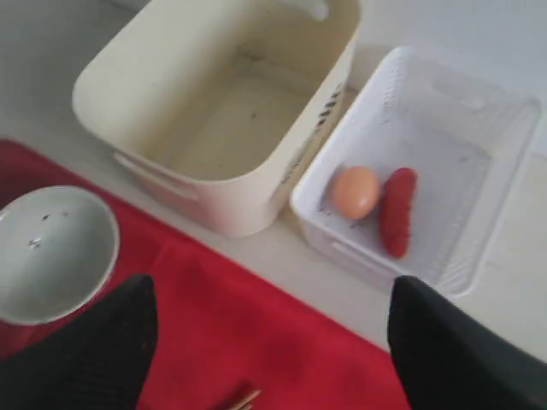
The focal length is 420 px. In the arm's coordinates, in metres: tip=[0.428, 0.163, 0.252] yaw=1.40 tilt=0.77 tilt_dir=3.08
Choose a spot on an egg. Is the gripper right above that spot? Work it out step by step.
Egg: at (355, 192)
Spot straight below the gripper: (297, 350)
Error right in the picture ≈ 0.055 m
Error up in the picture ≈ 0.137 m
Picture right, in the arm's axes = (cos(yaw), sin(yaw)) = (cos(1.40), sin(1.40)) = (0.170, 0.985)
Picture up, in the arm's axes = (-sin(yaw), cos(yaw)) = (-0.985, 0.170)
Move = error right × picture right + error up × picture up = 0.055 × (0.170, 0.985) + 0.137 × (-0.985, 0.170) = (-0.126, 0.077) m
Target = tip + move = (0.428, 0.163) + (-0.126, 0.077) = (0.302, 0.240) m
Distance to move = √((-0.126)² + 0.077²) = 0.148 m
Lined up (within 0.02 m)? 0.148 ≥ 0.02, so no
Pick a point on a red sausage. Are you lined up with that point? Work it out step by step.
Red sausage: at (399, 213)
Spot straight below the gripper: (297, 350)
Error right in the picture ≈ 0.097 m
Error up in the picture ≈ 0.120 m
Picture right, in the arm's axes = (cos(yaw), sin(yaw)) = (cos(1.40), sin(1.40)) = (0.170, 0.985)
Picture up, in the arm's axes = (-sin(yaw), cos(yaw)) = (-0.985, 0.170)
Move = error right × picture right + error up × picture up = 0.097 × (0.170, 0.985) + 0.120 × (-0.985, 0.170) = (-0.102, 0.116) m
Target = tip + move = (0.428, 0.163) + (-0.102, 0.116) = (0.326, 0.279) m
Distance to move = √((-0.102)² + 0.116²) = 0.154 m
Lined up (within 0.02 m)? 0.154 ≥ 0.02, so no
